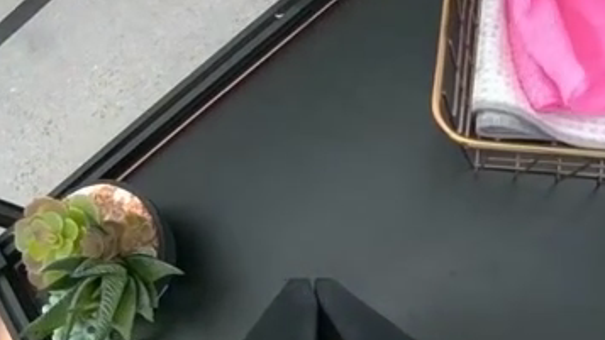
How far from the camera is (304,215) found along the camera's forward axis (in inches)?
16.03

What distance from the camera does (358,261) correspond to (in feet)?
1.277

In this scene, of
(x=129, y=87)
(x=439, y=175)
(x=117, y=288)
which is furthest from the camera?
(x=129, y=87)

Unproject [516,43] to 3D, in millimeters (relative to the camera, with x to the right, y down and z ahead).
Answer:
(141, -84, 380)

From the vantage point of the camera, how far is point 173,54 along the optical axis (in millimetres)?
1430

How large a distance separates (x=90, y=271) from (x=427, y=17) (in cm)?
30.5

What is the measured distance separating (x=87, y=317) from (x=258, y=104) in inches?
8.25

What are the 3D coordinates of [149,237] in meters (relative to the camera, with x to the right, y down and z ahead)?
(-0.101, 0.045, 0.354)

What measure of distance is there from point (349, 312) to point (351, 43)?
375mm

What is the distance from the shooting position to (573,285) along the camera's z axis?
1.171 ft

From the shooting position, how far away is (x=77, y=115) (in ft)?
4.745

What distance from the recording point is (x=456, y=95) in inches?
15.87

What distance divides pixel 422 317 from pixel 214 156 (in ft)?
0.654

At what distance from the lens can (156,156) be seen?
0.449 meters

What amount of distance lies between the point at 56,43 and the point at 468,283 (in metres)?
1.484

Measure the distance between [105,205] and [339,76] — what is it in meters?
0.201

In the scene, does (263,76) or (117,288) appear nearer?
(117,288)

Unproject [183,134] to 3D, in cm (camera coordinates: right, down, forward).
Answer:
(-9.8, -2.9, 44.9)

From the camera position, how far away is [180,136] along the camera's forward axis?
450mm

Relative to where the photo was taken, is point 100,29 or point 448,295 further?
point 100,29

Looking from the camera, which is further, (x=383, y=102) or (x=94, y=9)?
(x=94, y=9)

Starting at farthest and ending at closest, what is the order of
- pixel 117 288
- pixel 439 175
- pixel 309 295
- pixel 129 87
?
pixel 129 87 > pixel 439 175 > pixel 117 288 > pixel 309 295

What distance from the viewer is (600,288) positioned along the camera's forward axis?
0.353m
